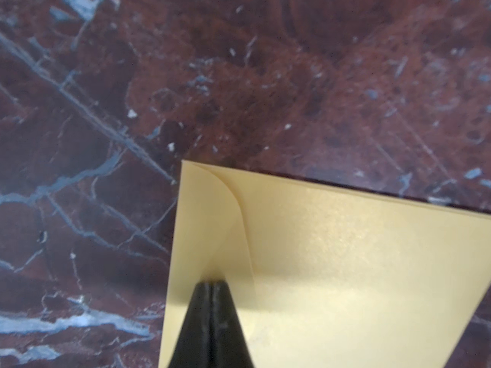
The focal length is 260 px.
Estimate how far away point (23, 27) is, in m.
0.08
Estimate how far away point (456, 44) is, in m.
0.07
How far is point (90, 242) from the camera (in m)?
0.10
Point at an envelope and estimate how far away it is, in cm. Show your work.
Location: (359, 276)
Edges: (170, 269), (476, 306)
Apparent span = √((476 - 170)² + (306 - 269)²) = 308 px
True span ≈ 11.0 cm
Distance from the camera = focal length · true span / apparent span = 260 · 11.0 / 308 = 9.3 cm
